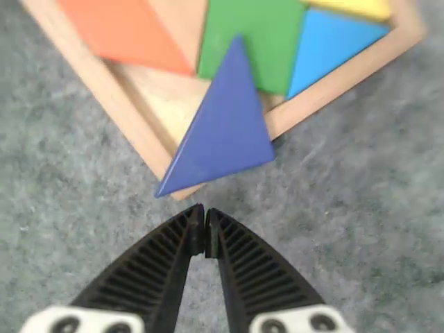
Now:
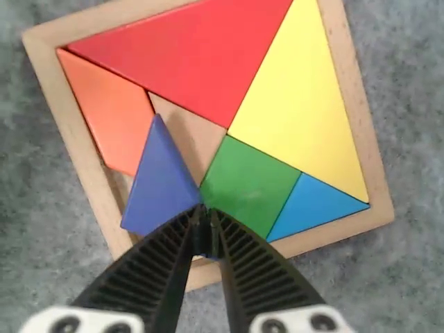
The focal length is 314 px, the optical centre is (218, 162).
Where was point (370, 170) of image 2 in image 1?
out of view
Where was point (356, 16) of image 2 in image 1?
out of view
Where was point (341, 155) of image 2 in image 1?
out of view
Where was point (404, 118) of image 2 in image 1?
out of view
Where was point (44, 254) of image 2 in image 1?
[11, 88]
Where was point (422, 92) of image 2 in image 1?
out of view
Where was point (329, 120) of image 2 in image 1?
out of view
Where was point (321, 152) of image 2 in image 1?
out of view
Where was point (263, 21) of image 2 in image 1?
out of view
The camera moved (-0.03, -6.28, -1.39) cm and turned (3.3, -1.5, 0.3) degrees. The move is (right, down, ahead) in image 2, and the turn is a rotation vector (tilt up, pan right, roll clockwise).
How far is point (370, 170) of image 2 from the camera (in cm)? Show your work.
In image 1: out of view, so can't triangulate
Depth by eye ≈ 13.5 cm
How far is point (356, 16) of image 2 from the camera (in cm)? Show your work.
In image 1: out of view, so can't triangulate
Depth by eye ≈ 13.5 cm
